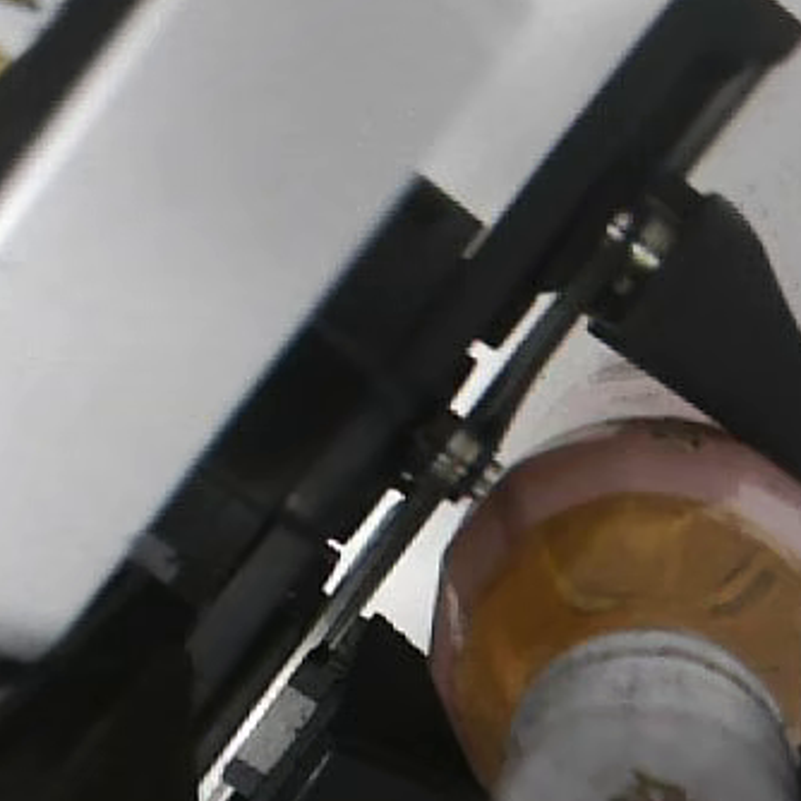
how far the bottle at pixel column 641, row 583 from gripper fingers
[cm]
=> 2.8 cm in a straight line.
